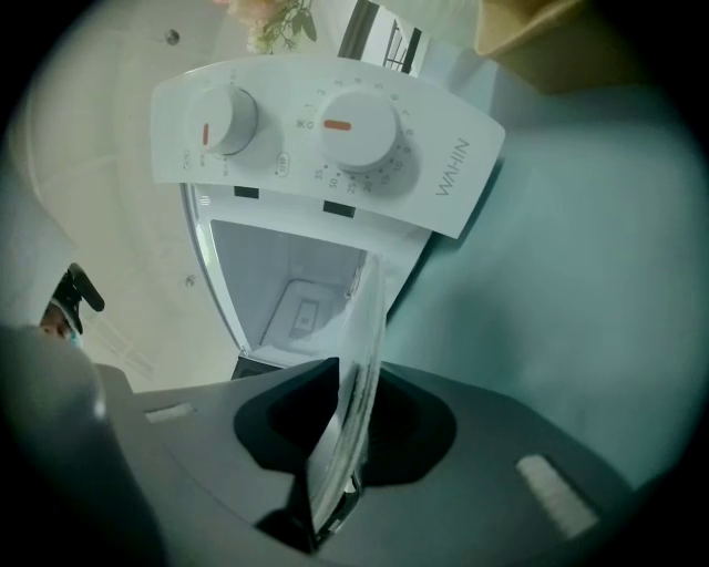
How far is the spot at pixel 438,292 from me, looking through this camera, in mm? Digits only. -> 132
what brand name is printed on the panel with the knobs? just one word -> wahin
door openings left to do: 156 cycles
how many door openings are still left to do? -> 156 cycles
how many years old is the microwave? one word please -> unknown
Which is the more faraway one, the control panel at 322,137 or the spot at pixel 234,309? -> spot at pixel 234,309
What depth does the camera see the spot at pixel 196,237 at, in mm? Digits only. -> 139
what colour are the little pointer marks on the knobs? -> orange-red
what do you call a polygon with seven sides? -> a heptagon
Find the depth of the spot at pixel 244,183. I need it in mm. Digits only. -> 84
